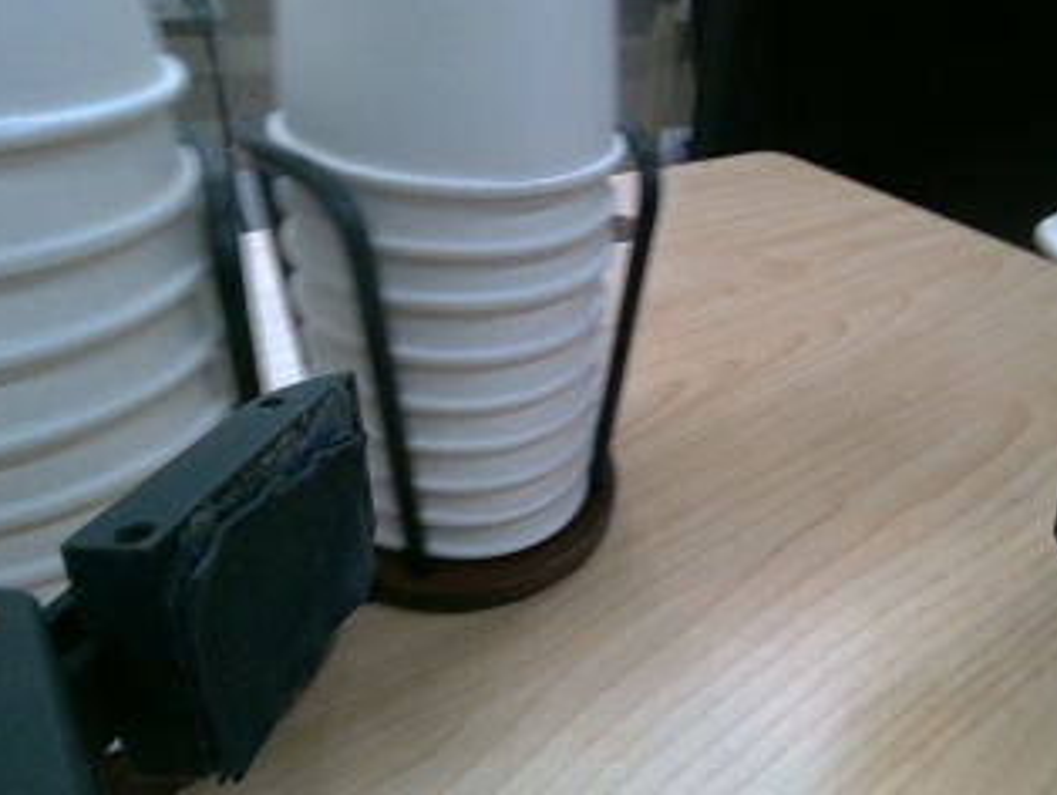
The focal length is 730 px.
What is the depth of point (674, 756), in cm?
18.9
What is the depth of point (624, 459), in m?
0.287
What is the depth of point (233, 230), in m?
0.142
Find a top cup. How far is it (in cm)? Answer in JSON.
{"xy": [442, 79], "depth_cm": 14.7}
